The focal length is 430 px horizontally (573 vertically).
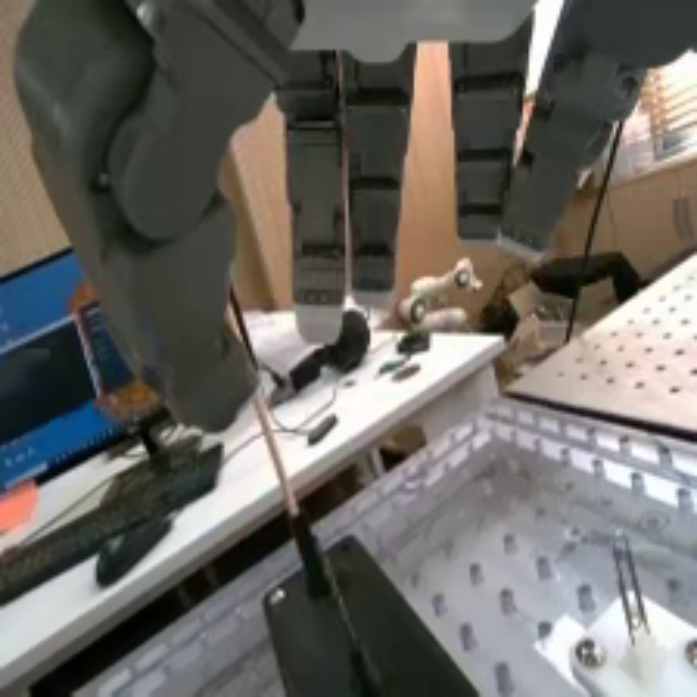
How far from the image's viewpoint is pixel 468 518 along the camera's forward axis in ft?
0.903

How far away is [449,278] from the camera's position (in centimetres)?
273.9

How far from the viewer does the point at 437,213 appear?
2.940 m

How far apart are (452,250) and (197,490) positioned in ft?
8.471

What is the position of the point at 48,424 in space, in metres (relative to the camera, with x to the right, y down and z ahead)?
(-0.619, 0.119, 0.857)

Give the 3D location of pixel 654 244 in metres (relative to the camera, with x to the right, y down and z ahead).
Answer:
(1.661, -0.426, 2.326)

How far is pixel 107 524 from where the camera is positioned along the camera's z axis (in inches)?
28.39

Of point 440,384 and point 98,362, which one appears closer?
point 440,384

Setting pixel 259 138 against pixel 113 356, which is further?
pixel 259 138

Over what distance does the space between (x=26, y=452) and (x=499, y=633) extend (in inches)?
38.42

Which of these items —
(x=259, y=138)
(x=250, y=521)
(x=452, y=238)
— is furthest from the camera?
(x=452, y=238)

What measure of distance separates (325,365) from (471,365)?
45.2 centimetres

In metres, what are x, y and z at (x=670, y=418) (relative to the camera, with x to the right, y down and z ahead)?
(0.205, 0.035, 0.273)

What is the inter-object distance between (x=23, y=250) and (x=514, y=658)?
276.4 cm

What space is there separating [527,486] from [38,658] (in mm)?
588

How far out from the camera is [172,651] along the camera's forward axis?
28.2 cm

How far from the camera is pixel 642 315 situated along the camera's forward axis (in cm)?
42.4

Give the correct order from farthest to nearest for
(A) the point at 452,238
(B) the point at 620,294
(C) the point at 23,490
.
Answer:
(A) the point at 452,238 > (B) the point at 620,294 > (C) the point at 23,490

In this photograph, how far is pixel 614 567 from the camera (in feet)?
0.658

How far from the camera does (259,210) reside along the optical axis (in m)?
2.430

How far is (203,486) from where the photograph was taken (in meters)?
0.703

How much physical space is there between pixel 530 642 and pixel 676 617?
0.182 ft

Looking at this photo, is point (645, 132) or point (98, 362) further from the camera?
point (645, 132)
